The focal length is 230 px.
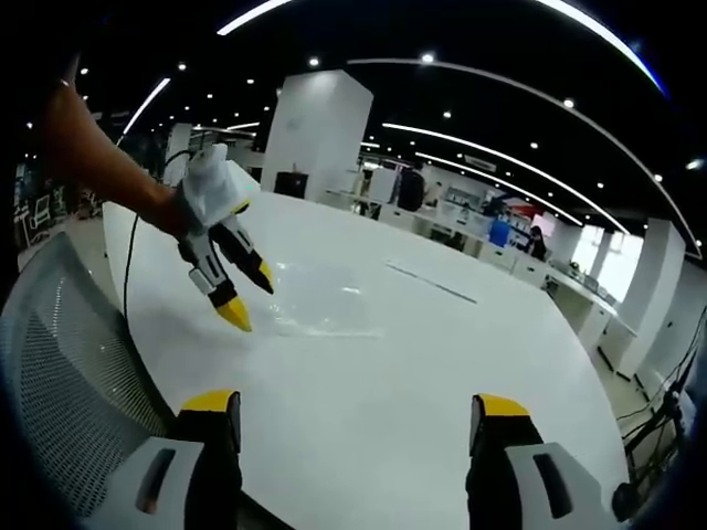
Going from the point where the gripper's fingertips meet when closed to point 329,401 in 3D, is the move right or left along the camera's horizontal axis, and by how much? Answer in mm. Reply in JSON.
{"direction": "left", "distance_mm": 36}

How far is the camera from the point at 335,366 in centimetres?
26.8

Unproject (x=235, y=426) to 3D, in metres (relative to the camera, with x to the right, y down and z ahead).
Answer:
(-0.052, 0.064, 0.079)

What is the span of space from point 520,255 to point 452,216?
0.912 m

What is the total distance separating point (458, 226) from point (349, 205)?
1.586 meters

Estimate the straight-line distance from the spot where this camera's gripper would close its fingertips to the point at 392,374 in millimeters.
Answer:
164

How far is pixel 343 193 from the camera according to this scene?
2660mm

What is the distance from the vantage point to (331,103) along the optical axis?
7.182 feet

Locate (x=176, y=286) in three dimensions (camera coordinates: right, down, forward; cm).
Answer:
(-30.1, 0.6, 31.4)

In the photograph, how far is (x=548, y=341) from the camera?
448mm

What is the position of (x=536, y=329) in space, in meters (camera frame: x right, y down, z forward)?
(0.512, 0.132, 0.500)

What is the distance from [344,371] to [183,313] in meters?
0.238

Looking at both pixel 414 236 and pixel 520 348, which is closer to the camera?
pixel 520 348

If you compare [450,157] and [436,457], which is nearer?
[436,457]

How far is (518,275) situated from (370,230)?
2.029 meters

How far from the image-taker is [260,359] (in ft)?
0.802

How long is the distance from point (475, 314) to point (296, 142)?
2815mm

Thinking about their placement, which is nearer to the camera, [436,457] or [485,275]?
[436,457]

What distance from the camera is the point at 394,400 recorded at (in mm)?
237

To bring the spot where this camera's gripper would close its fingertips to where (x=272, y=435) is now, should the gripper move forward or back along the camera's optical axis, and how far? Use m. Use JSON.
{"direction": "forward", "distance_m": 0.037}

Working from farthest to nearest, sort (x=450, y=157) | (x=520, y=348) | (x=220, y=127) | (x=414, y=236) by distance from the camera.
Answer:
(x=450, y=157) > (x=220, y=127) > (x=414, y=236) > (x=520, y=348)

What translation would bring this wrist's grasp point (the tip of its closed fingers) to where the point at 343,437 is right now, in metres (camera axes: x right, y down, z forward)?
(-0.021, 0.088, 0.054)

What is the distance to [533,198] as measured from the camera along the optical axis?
4.442 metres

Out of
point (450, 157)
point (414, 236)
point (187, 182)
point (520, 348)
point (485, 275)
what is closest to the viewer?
point (187, 182)

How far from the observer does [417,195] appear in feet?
8.095

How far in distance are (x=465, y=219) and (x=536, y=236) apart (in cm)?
193.9

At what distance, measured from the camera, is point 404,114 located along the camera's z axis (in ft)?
11.903
